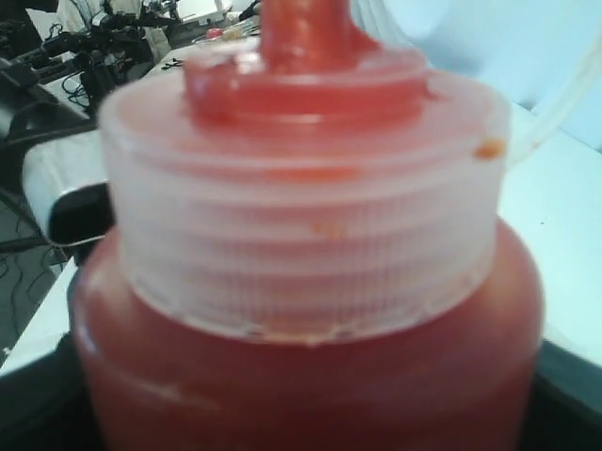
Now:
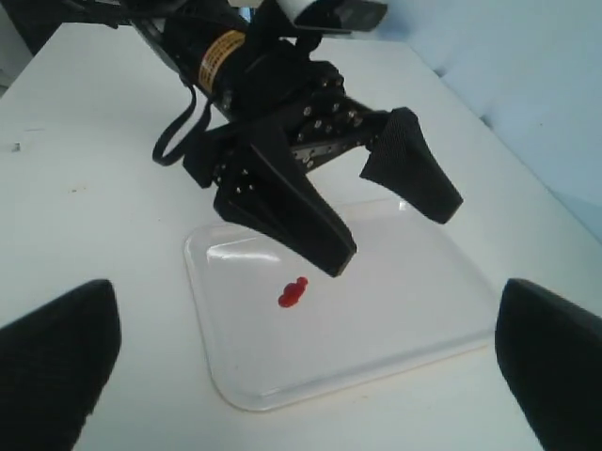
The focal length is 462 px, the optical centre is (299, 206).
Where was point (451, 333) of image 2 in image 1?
out of view
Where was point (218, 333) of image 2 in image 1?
out of view
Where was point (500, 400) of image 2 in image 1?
out of view
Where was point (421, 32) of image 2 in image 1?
[489, 68]
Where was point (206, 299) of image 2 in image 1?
out of view
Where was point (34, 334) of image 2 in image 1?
on the gripper
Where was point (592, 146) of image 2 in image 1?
out of view
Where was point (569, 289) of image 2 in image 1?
out of view
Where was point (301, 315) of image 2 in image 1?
out of view
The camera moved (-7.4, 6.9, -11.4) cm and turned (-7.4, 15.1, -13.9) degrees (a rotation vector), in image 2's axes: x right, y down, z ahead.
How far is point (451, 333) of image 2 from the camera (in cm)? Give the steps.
Match in image 1: out of view, so can't triangulate
Depth by eye ≈ 40.1 cm
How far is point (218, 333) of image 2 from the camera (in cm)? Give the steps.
Match in image 1: out of view, so can't triangulate
Depth by eye ≈ 36.9 cm
